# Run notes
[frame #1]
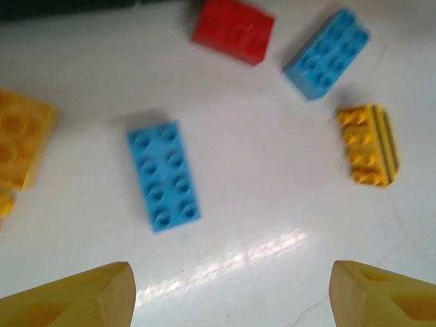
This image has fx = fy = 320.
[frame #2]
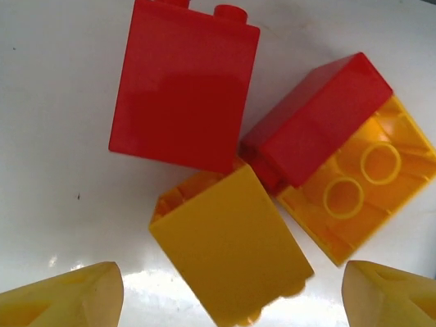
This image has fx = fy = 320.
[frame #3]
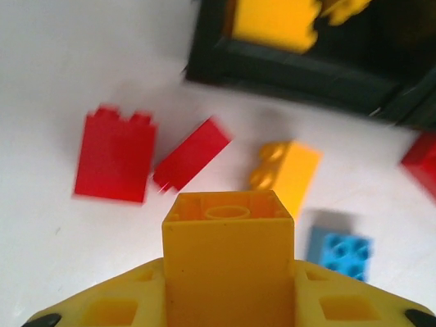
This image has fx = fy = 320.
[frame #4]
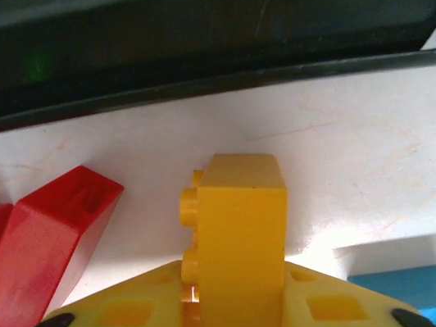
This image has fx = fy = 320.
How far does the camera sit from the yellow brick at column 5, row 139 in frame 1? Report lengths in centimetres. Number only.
16.8
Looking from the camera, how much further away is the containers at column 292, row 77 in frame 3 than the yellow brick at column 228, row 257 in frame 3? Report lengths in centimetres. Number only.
8.0
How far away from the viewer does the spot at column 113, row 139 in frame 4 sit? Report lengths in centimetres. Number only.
9.8
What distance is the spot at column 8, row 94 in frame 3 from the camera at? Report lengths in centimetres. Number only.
16.3
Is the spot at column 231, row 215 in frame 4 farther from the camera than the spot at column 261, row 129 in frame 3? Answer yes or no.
No
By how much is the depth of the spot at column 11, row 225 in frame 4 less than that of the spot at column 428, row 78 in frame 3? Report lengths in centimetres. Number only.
7.8
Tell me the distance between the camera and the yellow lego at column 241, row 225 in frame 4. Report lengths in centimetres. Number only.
7.2
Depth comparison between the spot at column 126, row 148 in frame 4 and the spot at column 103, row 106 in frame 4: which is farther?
spot at column 126, row 148 in frame 4
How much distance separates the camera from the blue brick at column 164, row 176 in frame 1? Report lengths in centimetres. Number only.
19.6
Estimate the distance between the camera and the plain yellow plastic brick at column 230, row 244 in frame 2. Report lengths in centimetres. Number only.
8.7
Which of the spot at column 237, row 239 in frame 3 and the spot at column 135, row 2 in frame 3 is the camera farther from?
spot at column 135, row 2 in frame 3
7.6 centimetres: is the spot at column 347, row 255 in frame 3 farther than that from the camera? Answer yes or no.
Yes
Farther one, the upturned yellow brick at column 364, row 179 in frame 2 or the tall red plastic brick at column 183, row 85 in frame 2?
upturned yellow brick
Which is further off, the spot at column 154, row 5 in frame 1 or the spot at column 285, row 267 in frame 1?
spot at column 285, row 267 in frame 1
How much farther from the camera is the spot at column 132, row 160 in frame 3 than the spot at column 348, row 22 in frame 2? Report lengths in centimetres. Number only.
3.5
